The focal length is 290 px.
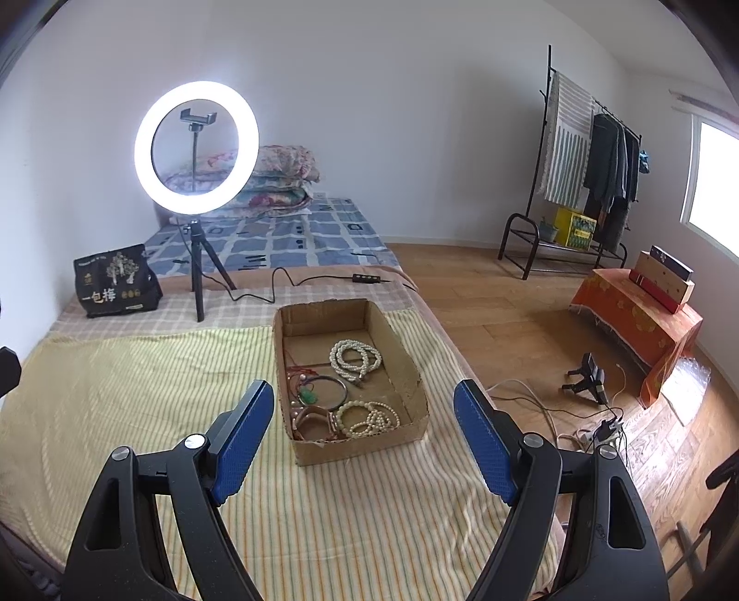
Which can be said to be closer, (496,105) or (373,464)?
(373,464)

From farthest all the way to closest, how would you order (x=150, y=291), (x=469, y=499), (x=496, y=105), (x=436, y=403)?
(x=496, y=105) > (x=150, y=291) > (x=436, y=403) > (x=469, y=499)

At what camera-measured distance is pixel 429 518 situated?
0.246 meters

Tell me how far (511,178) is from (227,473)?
91.51 inches

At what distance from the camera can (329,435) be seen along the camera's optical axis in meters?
0.326

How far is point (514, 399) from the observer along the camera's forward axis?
0.813m

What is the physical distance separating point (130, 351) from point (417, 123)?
183.8cm

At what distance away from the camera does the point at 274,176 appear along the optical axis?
1101 millimetres

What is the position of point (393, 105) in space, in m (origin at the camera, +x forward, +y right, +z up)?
(1.418, 0.185, 1.236)

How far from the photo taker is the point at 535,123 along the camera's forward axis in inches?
60.94

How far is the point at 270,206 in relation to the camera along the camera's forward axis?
1.191 metres

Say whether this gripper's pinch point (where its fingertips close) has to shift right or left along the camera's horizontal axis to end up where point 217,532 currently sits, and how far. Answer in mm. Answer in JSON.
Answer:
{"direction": "left", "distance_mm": 34}

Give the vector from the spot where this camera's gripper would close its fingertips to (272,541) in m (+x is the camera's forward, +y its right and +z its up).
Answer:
(0.081, -0.096, -0.205)

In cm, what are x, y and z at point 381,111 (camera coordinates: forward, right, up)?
(143.1, 10.8, 119.3)

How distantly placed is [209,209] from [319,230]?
637 millimetres

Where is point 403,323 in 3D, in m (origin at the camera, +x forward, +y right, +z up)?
(0.550, 0.079, -0.030)

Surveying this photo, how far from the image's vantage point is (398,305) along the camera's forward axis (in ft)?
2.016

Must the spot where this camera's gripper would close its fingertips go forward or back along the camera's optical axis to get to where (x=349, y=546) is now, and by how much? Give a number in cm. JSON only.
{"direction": "forward", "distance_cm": 8.6}

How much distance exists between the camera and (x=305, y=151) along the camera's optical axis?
1224 millimetres

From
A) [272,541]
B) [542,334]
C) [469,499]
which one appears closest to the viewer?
[272,541]

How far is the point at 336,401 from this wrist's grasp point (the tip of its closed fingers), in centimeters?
27.2

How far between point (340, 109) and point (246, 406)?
5.819 ft

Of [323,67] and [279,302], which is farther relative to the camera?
[323,67]

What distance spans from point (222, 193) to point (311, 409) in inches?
16.00

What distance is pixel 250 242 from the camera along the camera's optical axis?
93.7 centimetres

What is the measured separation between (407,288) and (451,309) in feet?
2.111
